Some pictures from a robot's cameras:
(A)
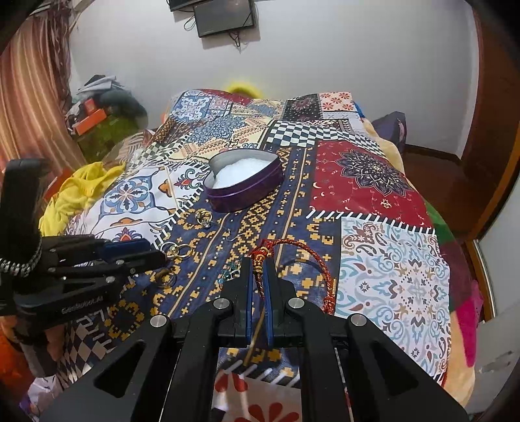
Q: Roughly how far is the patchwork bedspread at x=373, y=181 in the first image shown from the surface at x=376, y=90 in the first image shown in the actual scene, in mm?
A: 1403
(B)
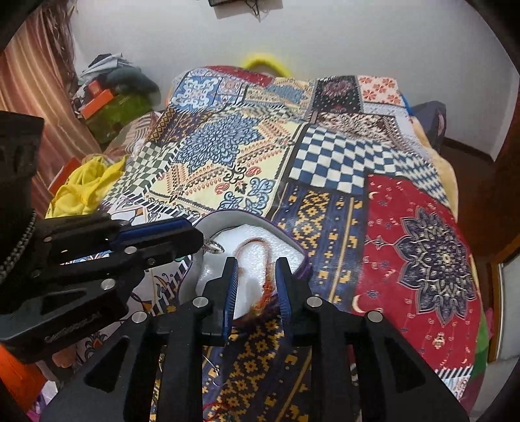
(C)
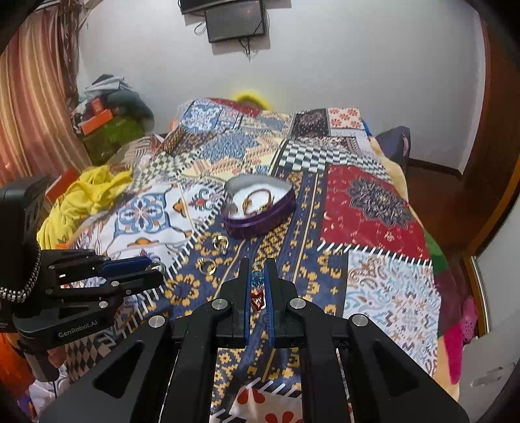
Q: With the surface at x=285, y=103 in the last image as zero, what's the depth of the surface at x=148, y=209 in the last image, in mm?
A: -1004
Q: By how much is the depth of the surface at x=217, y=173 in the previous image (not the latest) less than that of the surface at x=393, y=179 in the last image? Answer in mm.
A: 172
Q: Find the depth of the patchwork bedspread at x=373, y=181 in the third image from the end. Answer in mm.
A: 220
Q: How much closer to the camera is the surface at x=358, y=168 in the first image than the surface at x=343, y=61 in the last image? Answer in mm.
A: 711
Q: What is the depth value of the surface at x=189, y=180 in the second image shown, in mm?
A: 235
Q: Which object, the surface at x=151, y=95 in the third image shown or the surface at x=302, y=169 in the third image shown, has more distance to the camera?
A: surface at x=151, y=95 in the third image shown
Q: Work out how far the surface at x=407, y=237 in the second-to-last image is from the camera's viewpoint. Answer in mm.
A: 141
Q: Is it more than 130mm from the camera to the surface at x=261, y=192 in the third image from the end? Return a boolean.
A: True
